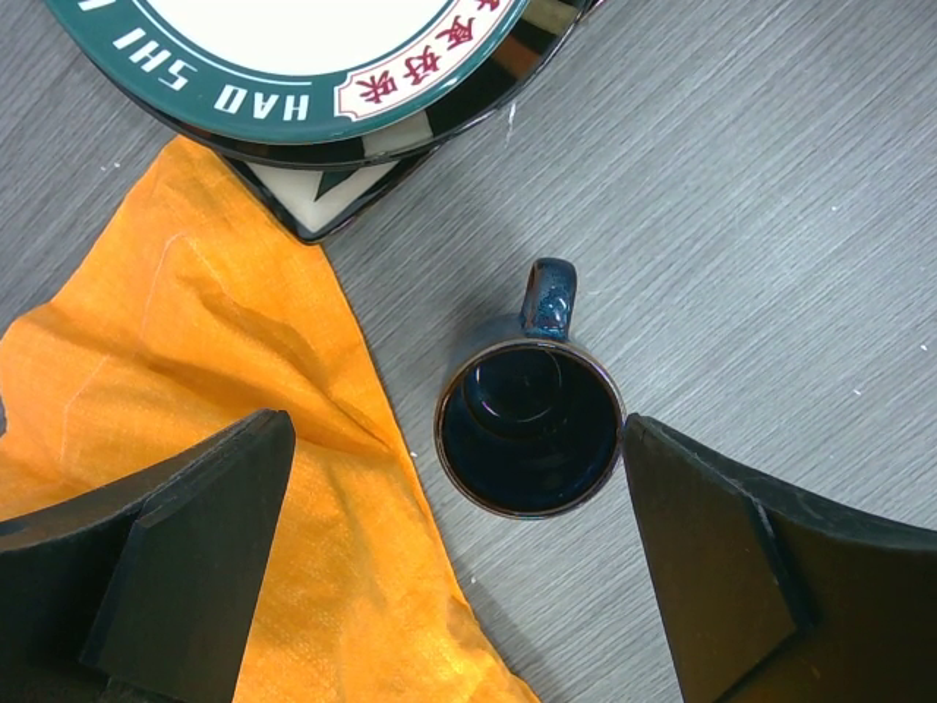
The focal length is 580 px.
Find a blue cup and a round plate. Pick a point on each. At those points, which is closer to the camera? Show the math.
Blue cup: pixel (529, 410), depth ≈ 25.8 cm
Round plate: pixel (268, 72), depth ≈ 21.5 cm
Comparison: 21.5 < 25.8
Closer: round plate
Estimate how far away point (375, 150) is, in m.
0.21
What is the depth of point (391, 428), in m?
0.27
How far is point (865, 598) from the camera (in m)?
0.06
